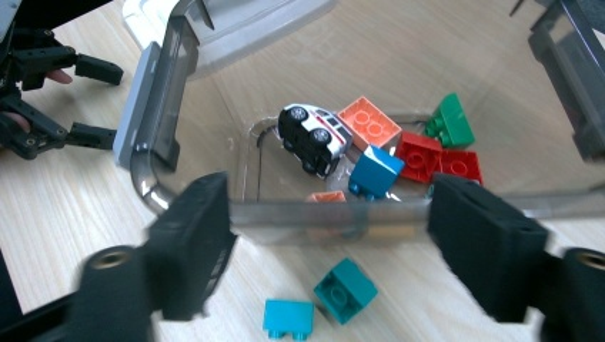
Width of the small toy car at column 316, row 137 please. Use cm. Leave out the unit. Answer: 6.2
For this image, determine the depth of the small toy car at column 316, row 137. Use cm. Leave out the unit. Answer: 23.9
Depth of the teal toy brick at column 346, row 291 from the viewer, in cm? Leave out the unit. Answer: 21.0
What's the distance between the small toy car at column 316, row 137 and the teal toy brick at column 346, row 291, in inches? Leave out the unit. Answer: 4.5
